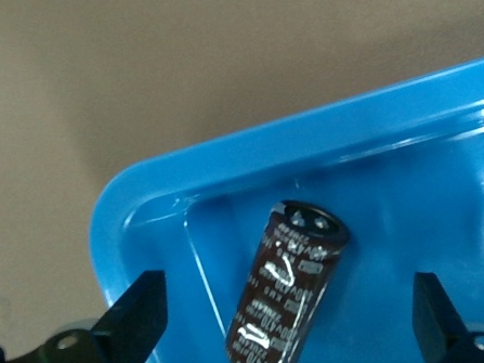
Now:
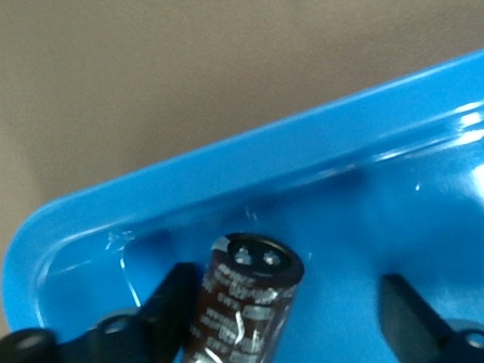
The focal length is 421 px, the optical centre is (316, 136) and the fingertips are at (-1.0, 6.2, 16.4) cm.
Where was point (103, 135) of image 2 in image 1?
[173, 109]
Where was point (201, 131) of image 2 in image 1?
[262, 109]
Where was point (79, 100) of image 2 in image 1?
[153, 76]
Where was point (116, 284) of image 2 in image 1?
[180, 240]
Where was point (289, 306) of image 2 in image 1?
[335, 264]
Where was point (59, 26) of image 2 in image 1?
[139, 10]
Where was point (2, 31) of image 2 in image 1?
[88, 13]
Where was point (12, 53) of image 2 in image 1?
[96, 33]
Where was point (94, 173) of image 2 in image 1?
[162, 143]
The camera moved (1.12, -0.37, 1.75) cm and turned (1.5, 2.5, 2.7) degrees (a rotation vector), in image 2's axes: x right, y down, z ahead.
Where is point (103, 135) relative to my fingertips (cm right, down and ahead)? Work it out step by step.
Same point in image 1: (173, 109)
Lens distortion: small
With the camera's turn undone = (173, 109) rotated by (-1.5, -2.5, -2.7) degrees = (151, 127)
Parallax in x = 151 - 103 = 48 px
Pixels from centre = 151 - 316 = -165 px
Depth = (focal length · move right - pixels from centre · move ahead) / parallax = (421 · 1.12 - (-165) · 1.75) / 48 = (471.52 - (-288.75)) / 48 = 760.27 / 48 = 15.8 cm
Right of the camera = (x - centre x) · depth / focal length = (103 - 316) · 15.8 / 421 = -8.0 cm
Down from the camera = (y - centre y) · depth / focal length = (135 - 136) · 15.8 / 421 = 0.0 cm
From the fingertips = (right, down, depth) - fingertips = (-8.0, 0.0, 15.8) - (-1.0, 6.2, 16.4) = (-7.0, -6.2, -0.6) cm
Between the fingers? no
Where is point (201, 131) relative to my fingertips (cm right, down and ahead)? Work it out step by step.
Same point in image 1: (262, 109)
Lens distortion: small
With the camera's turn undone = (262, 109) rotated by (-1.5, -2.5, -2.7) degrees = (242, 123)
Parallax in x = 242 - 201 = 41 px
Pixels from centre = 242 - 316 = -74 px
Depth = (focal length · move right - pixels from centre · move ahead) / parallax = (421 · 1.12 - (-74) · 1.75) / 41 = (471.52 - (-129.5)) / 41 = 601.02 / 41 = 14.7 cm
Right of the camera = (x - centre x) · depth / focal length = (201 - 316) · 14.7 / 421 = -4.0 cm
Down from the camera = (y - centre y) · depth / focal length = (131 - 136) · 14.7 / 421 = -0.2 cm
From the fingertips = (right, down, depth) - fingertips = (-4.0, -0.2, 14.7) - (-1.0, 6.2, 16.4) = (-3.0, -6.4, -1.7) cm
Between the fingers? no
